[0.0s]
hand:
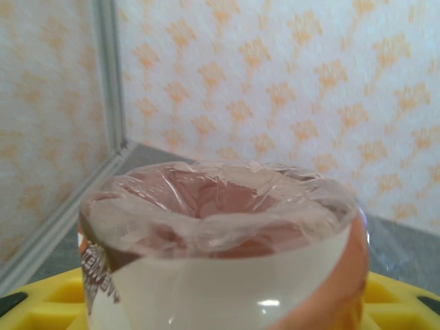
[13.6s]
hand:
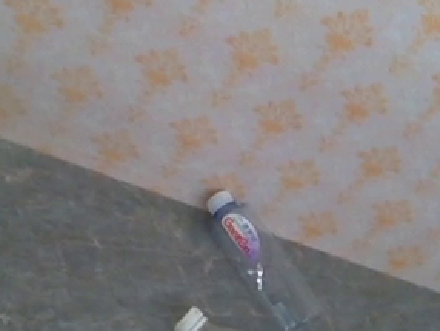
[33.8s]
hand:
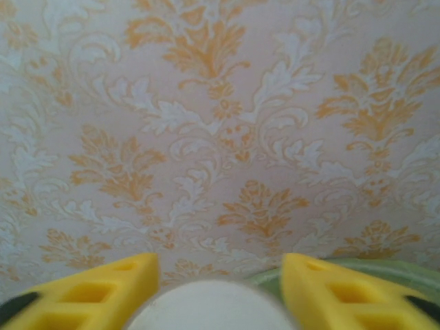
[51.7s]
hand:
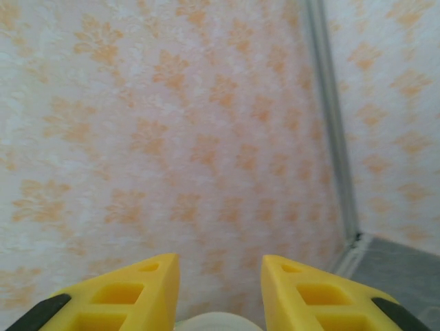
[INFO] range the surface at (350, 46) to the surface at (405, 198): 36.2 centimeters
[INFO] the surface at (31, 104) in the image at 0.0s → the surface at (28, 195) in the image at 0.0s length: 16.6 centimeters
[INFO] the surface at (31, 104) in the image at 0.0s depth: 42.7 centimeters
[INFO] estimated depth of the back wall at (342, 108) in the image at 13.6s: 67.7 centimeters
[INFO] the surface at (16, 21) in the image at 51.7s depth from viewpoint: 25.3 centimeters
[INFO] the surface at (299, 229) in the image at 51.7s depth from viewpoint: 62.0 centimeters
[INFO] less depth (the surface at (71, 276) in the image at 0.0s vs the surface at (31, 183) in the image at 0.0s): the surface at (71, 276) in the image at 0.0s
